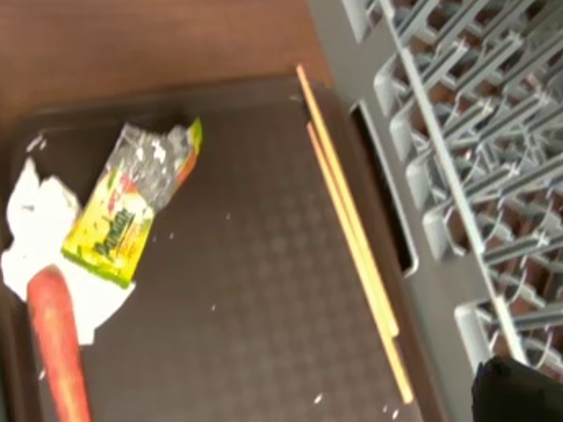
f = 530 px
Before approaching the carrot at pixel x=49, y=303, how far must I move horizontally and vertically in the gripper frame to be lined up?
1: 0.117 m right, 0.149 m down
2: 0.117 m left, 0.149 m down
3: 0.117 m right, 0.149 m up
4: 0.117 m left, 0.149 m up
2

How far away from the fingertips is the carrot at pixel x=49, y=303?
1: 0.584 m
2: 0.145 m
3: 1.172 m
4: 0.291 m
4

